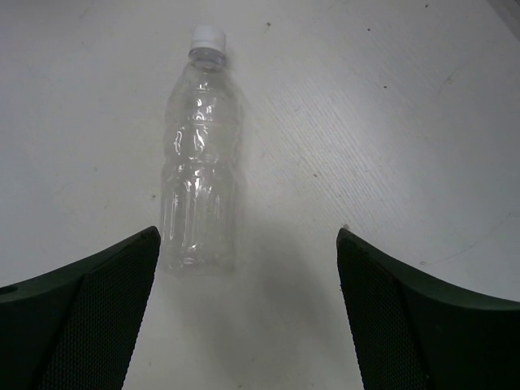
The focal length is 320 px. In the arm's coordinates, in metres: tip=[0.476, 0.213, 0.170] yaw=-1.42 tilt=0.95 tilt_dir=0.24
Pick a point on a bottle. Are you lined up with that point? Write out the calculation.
Bottle: pixel (199, 182)
Going straight down, the gripper lands at: (273, 227)
Gap right in the image ~ -0.072 m
Gap up in the image ~ 0.043 m
Image right, in the arm's axes = (cos(yaw), sin(yaw)) = (cos(-1.42), sin(-1.42)) = (0.150, -0.989)
Image up, in the arm's axes = (-sin(yaw), cos(yaw)) = (0.989, 0.150)
Move = gap right * image right + gap up * image up = -0.072 * (0.150, -0.989) + 0.043 * (0.989, 0.150) = (0.032, 0.078) m
Goal = tip + move = (0.476, 0.213) + (0.032, 0.078) = (0.508, 0.291) m
Distance to move = sqrt(0.032**2 + 0.078**2) = 0.084 m
Lined up (within 0.02 m)? 0.084 >= 0.02, so no
